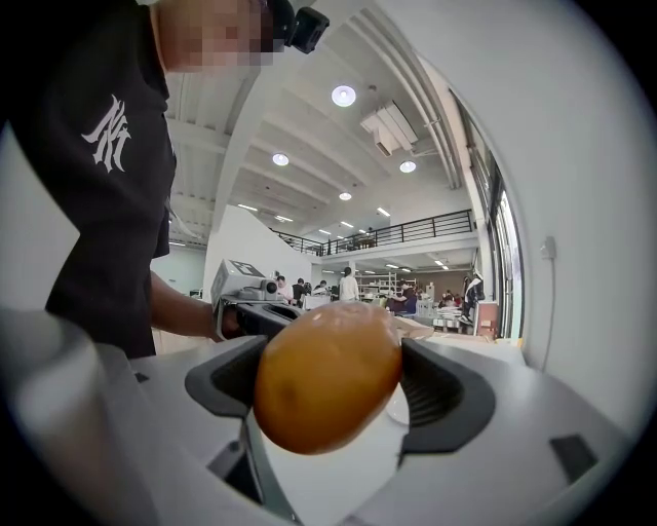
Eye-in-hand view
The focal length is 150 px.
Find the distance between the point at (x=397, y=138) and the camera. Use metres. Round it.
Approx. 3.6 metres.
Is the separation between the point at (x=250, y=150) and the camera under 2 metres? Return a boolean.
False
Distance of the point at (x=390, y=190) from the lens in metres? Round it.
Approx. 5.7 metres.
Estimate how far from the lens the point at (x=382, y=130) is. Use metres. Round it.
Approx. 3.5 metres.
Compute the depth of the point at (x=332, y=210) in camera coordinates. Use metres. Round it.
Approx. 7.3 metres.
What is the distance between the camera and the point at (x=415, y=302) in metres? Round it.
Approx. 3.6 metres.
Estimate the camera's range to the point at (x=382, y=151). Use metres. Round it.
Approx. 3.8 metres.
